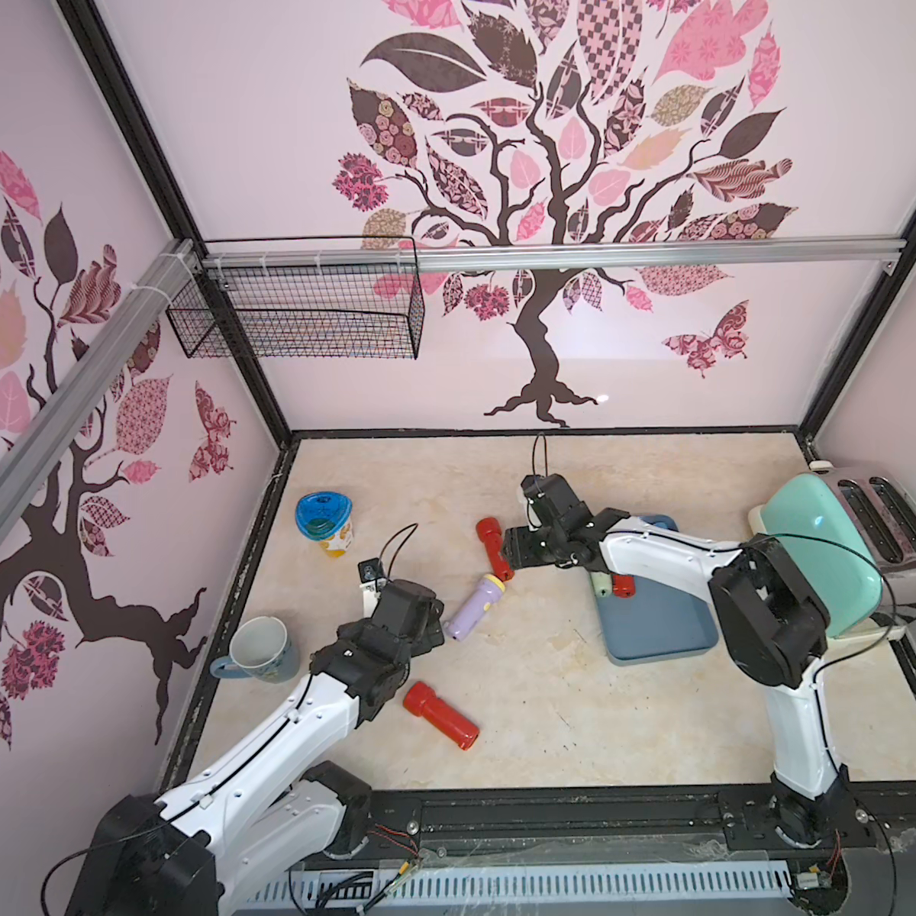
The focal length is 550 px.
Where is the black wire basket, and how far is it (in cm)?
(218, 312), 97.6 cm
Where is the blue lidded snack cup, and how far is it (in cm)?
(323, 516), 96.1 cm
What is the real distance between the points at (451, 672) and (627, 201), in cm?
81.5
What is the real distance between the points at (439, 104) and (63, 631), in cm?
85.3
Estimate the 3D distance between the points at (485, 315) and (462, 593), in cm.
52.9
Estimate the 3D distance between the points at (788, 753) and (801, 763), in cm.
1.6
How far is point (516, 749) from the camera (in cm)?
82.0
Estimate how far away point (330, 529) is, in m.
0.952
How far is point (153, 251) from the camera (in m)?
0.857
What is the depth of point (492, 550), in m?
1.004
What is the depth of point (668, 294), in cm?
104.8
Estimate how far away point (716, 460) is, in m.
1.194
